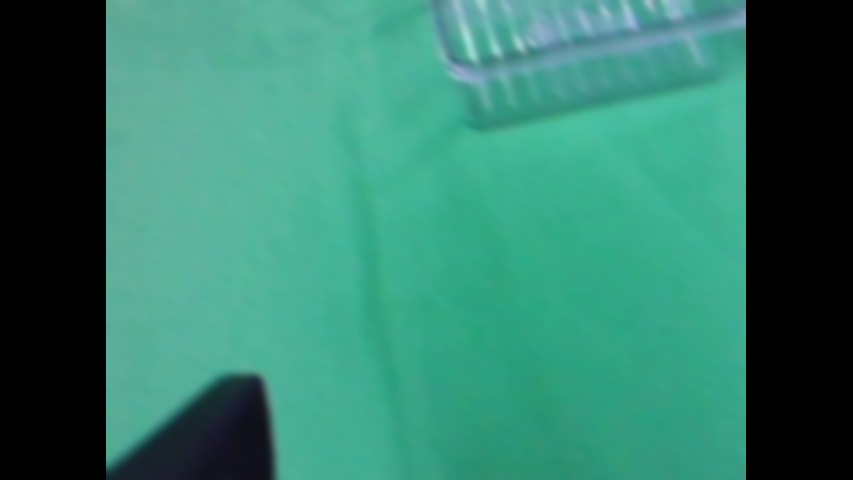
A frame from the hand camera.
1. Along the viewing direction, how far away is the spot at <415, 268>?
387 millimetres
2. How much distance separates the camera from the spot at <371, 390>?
365 millimetres
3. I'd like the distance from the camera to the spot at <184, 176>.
417 millimetres
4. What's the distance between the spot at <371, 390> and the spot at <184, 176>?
129 millimetres
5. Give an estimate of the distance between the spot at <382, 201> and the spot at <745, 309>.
154 millimetres
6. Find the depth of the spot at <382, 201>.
403 millimetres
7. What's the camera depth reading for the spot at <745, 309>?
366 millimetres
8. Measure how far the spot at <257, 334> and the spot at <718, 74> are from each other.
229 millimetres
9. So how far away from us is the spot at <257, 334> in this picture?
380 millimetres
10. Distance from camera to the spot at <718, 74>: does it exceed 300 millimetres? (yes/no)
yes
